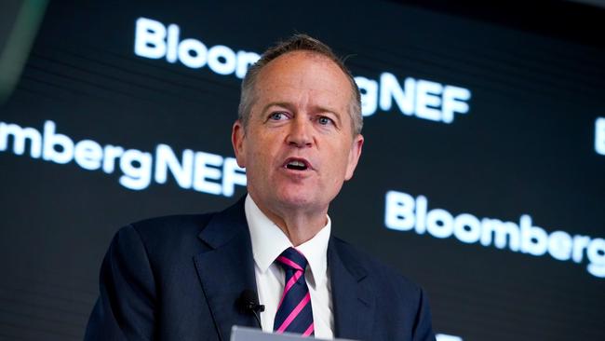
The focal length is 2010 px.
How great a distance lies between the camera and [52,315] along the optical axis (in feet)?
23.6

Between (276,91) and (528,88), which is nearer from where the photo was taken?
(276,91)

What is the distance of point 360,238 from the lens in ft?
25.9

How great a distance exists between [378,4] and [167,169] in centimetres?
141

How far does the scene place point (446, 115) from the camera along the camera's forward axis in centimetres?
834

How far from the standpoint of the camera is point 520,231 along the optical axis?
8.30 m

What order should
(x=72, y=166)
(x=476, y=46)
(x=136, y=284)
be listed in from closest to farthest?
1. (x=136, y=284)
2. (x=72, y=166)
3. (x=476, y=46)

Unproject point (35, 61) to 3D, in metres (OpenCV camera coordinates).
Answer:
(-0.98, -0.40, 7.42)

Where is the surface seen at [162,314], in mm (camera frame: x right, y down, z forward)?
(-304, 312, 4373)

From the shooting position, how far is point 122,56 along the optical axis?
761cm

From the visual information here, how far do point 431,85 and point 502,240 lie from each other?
2.31 ft

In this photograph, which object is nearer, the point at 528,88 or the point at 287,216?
the point at 287,216

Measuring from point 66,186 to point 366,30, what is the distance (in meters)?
1.65

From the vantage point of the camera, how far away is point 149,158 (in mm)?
7460

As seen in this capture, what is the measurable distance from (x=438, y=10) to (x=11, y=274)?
2.42 meters

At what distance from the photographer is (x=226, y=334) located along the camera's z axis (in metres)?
4.34

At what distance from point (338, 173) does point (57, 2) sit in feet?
9.62

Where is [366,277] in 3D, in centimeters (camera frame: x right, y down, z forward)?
(16, 26, 496)

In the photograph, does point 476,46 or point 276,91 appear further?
point 476,46

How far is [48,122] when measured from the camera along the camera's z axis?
7.29 m

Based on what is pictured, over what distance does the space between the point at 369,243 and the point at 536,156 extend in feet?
3.46

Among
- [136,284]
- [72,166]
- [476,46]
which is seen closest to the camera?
[136,284]

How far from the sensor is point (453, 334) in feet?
26.3
